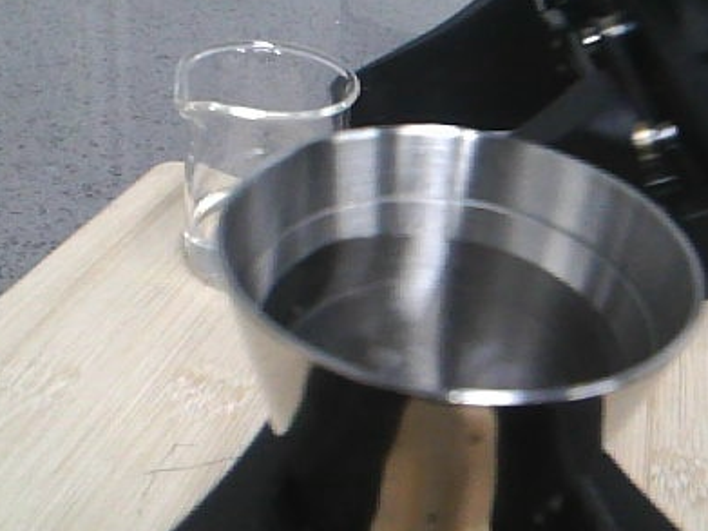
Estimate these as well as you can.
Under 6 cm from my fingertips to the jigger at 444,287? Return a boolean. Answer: True
